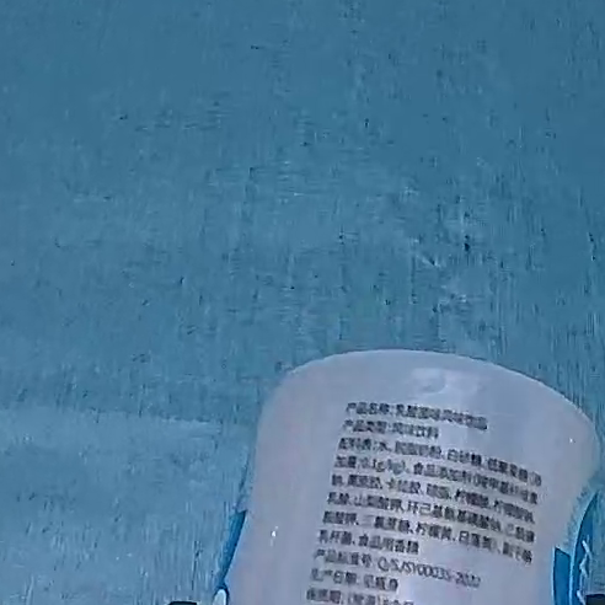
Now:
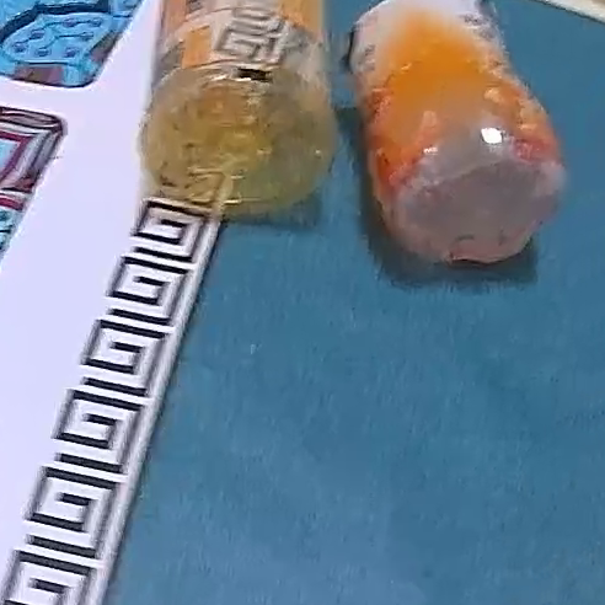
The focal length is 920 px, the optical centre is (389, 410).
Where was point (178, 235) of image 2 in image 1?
out of view
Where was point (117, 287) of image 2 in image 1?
out of view
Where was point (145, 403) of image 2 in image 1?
out of view
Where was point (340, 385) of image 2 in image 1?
out of view
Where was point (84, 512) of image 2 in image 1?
out of view
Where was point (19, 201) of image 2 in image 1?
out of view
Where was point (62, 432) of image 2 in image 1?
out of view
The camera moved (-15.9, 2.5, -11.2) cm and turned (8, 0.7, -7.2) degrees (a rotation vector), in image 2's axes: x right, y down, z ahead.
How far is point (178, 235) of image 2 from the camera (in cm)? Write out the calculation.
In image 1: out of view, so can't triangulate
Depth by eye ~ 28.8 cm
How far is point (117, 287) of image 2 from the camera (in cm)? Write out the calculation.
In image 1: out of view, so can't triangulate
Depth by eye ~ 27.2 cm
